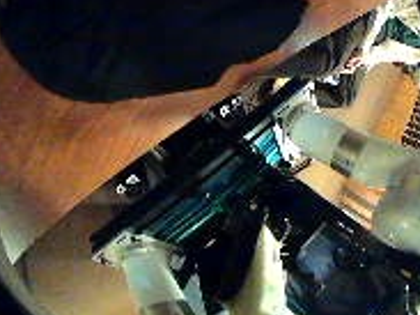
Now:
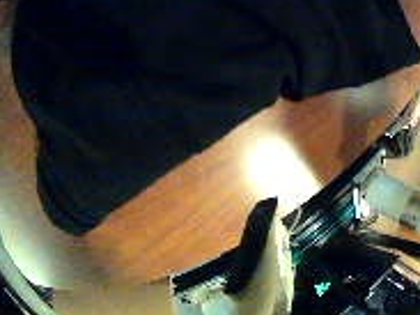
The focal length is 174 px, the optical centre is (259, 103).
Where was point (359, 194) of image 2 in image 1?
[282, 131]
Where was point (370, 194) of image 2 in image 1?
[297, 133]
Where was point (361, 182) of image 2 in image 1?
[284, 118]
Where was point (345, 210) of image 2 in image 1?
[266, 151]
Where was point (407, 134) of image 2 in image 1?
[348, 83]
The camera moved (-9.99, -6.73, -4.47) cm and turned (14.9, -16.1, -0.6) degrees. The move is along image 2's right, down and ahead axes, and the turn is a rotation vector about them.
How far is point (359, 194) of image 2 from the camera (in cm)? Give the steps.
Match in image 1: (282, 131)
Lens distortion: too large to triangulate
Estimated depth ~ 35.3 cm
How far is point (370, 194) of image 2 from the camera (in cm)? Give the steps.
Match in image 1: (297, 133)
Lens distortion: too large to triangulate
Estimated depth ~ 34.1 cm
